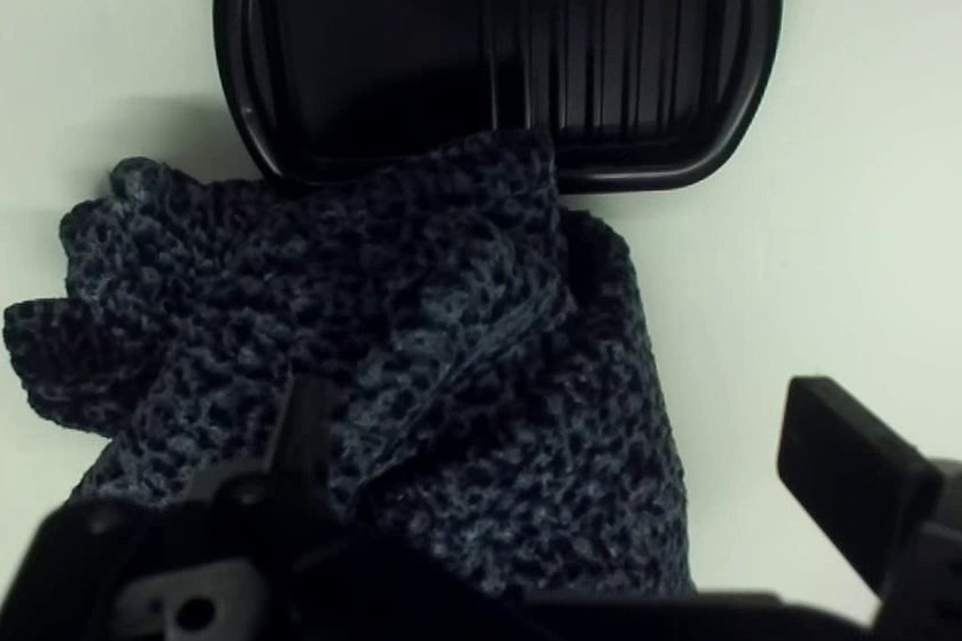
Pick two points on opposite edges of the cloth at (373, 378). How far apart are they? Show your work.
True span ≈ 30.1 cm
Endpoints: (29, 401), (653, 360)
Apparent span = √((653 − 29)² + (401 − 360)²) = 625 px
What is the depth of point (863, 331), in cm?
46.5
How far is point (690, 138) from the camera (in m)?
0.410
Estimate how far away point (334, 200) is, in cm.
34.8
